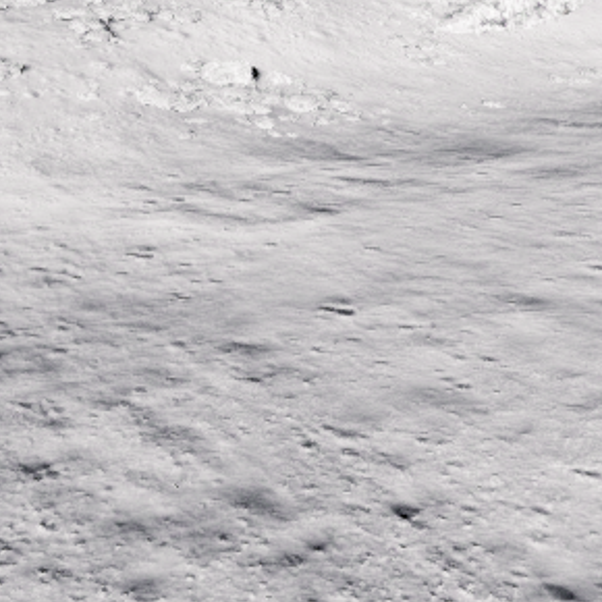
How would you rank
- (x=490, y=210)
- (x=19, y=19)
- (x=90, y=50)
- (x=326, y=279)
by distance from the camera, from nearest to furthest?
1. (x=326, y=279)
2. (x=490, y=210)
3. (x=90, y=50)
4. (x=19, y=19)

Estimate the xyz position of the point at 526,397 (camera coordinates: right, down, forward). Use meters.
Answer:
(4.03, 1.68, 11.97)

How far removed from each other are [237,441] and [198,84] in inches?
979

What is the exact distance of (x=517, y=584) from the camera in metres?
8.67

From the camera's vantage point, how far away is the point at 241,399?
12.2 m

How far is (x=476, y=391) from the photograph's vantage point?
40.0ft

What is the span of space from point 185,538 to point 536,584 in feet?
15.2

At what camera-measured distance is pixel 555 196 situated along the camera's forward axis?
2101 centimetres

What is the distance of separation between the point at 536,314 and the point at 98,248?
478 inches

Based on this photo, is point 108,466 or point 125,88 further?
point 125,88

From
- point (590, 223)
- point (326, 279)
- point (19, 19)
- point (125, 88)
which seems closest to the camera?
point (326, 279)

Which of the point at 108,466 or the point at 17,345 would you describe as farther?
the point at 17,345

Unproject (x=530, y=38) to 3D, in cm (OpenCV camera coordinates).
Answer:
(1541, -1770, 4288)

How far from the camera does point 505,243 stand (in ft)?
58.6

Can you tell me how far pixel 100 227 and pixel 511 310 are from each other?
1274 cm

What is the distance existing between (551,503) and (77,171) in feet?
69.0

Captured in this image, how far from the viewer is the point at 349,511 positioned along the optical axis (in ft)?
32.0

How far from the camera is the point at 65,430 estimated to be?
38.4 ft

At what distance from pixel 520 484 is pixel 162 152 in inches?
820

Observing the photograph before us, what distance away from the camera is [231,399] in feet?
40.2

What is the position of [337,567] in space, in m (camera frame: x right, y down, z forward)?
(0.48, 3.40, 8.90)

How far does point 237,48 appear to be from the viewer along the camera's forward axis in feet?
122

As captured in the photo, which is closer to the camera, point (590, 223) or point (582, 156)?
point (590, 223)
